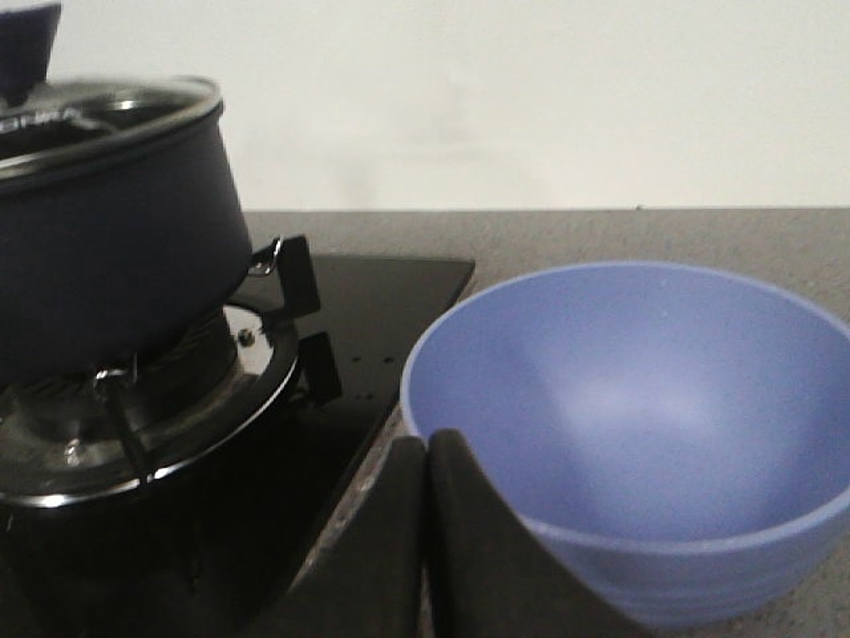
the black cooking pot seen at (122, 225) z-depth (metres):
0.259
